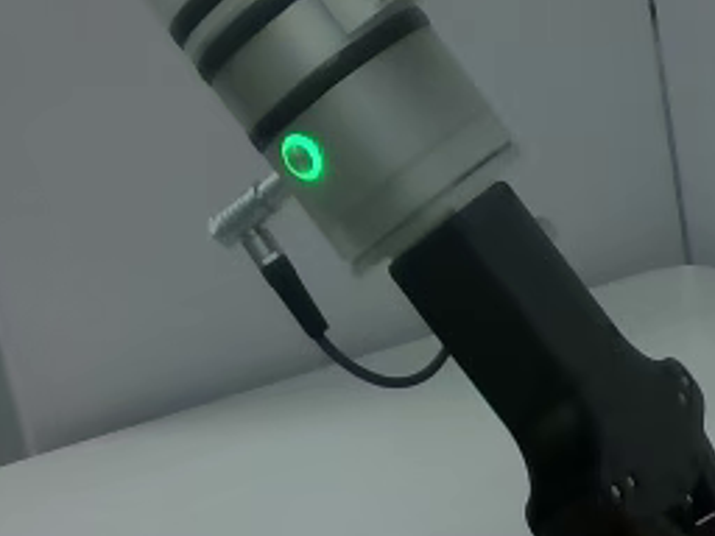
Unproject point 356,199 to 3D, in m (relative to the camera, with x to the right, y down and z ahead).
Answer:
(0.000, -0.016, 0.398)

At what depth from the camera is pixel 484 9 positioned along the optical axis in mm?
902

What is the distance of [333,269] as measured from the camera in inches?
35.56

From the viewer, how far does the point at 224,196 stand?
87.9cm

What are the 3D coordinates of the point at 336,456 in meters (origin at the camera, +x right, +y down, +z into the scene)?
(-0.009, 0.085, 0.757)

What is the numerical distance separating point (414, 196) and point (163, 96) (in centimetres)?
48.5

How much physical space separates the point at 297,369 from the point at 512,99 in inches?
7.38

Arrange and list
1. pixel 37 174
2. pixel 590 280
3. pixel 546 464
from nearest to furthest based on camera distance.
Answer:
1. pixel 546 464
2. pixel 37 174
3. pixel 590 280

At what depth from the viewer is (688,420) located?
1.350 feet

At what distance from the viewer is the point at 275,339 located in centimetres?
90.2

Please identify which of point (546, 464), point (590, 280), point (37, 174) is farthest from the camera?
point (590, 280)

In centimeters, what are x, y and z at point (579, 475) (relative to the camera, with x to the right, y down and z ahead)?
(5.2, 4.9, 39.2)

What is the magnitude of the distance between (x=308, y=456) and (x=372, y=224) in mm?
380

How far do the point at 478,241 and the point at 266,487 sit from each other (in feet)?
1.200

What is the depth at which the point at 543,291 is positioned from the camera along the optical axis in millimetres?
397

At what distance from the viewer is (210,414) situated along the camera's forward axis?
0.856 m

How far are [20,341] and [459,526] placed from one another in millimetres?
305

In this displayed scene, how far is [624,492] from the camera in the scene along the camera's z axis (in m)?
0.390

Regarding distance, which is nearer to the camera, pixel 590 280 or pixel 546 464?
pixel 546 464

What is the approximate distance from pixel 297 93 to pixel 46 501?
17.12 inches

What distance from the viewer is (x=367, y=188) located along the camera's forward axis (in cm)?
39.5
